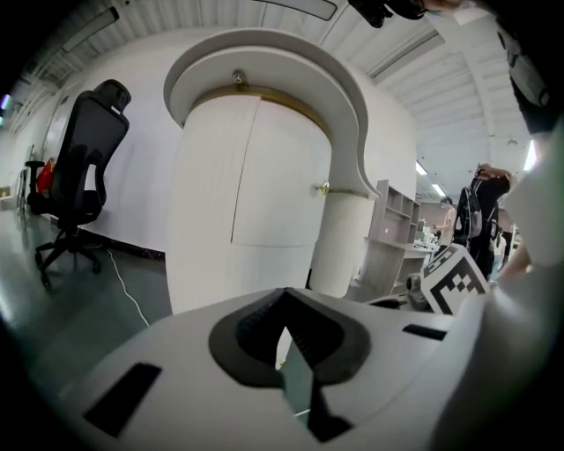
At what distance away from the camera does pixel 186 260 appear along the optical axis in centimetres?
17.4

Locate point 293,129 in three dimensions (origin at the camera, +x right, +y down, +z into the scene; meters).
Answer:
(0.016, -0.142, 0.173)

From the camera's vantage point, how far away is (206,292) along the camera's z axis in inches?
7.05

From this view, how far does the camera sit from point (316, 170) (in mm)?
218

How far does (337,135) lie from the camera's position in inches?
10.29

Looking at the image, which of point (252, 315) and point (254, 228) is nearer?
point (252, 315)

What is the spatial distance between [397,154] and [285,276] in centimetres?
183.5

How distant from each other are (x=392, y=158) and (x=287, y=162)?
1637 mm

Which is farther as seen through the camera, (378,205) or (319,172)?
(378,205)

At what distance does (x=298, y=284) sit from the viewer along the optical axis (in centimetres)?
25.1

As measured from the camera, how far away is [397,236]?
1.26m

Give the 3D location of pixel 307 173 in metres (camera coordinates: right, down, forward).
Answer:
(0.042, -0.085, 0.204)

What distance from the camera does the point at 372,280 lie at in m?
1.01

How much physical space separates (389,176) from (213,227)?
161.6cm

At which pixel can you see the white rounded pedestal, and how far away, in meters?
(237, 193), 0.165 meters

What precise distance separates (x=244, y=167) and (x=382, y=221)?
1.30 m

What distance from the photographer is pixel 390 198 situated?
3.748 feet
